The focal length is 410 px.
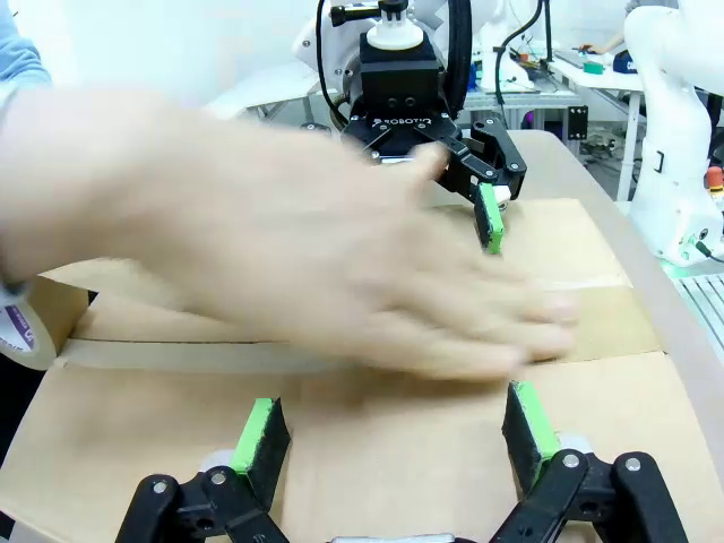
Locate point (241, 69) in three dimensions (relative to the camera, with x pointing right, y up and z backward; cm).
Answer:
(-91.3, 157.5, -274.6)

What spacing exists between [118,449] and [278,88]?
6.215 feet

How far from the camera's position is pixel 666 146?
45.6 cm

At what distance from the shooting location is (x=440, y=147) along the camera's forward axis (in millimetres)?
245

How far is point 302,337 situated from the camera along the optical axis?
138mm

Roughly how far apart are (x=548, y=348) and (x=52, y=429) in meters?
0.238

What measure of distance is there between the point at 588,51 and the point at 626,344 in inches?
92.49

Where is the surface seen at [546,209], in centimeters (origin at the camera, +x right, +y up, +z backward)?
(12.4, 4.6, -25.5)

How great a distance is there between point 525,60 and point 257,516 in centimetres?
205.1

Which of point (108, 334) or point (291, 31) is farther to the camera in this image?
point (291, 31)

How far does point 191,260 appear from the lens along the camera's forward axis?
0.123 m

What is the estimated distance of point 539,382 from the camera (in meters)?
0.159

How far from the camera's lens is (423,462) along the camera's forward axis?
129 millimetres

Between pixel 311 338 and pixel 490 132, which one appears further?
pixel 490 132

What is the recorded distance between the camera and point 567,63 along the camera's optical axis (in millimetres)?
1580

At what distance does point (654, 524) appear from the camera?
2.40 inches

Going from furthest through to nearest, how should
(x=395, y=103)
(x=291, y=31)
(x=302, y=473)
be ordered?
1. (x=291, y=31)
2. (x=395, y=103)
3. (x=302, y=473)

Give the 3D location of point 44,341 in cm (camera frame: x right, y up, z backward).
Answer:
(-19.5, -3.9, -19.6)

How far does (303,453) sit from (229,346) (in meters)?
0.085

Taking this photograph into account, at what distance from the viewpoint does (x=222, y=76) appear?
2.423m

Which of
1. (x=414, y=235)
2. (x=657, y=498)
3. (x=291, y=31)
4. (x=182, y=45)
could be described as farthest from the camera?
(x=291, y=31)

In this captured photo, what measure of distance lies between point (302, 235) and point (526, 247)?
0.487ft

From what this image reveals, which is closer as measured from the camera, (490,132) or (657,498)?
(657,498)
